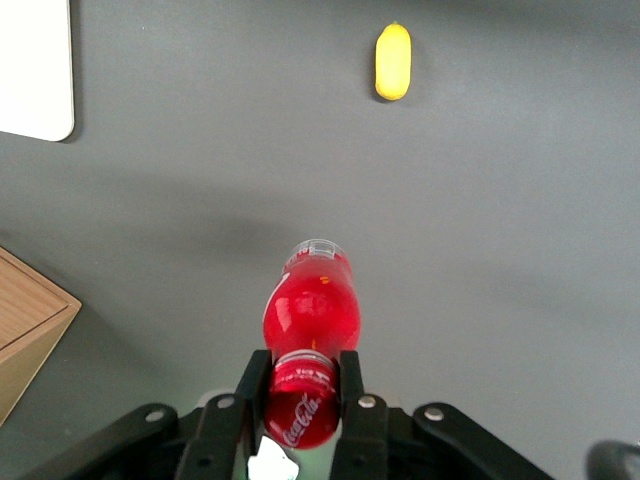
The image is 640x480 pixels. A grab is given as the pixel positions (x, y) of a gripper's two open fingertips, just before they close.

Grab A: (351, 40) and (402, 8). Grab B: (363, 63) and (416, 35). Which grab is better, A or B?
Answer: B

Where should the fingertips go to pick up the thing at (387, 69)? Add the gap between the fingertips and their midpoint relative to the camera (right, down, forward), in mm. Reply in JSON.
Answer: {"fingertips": [[366, 66], [415, 62]], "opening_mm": 61, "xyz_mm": [82, -219, 475]}

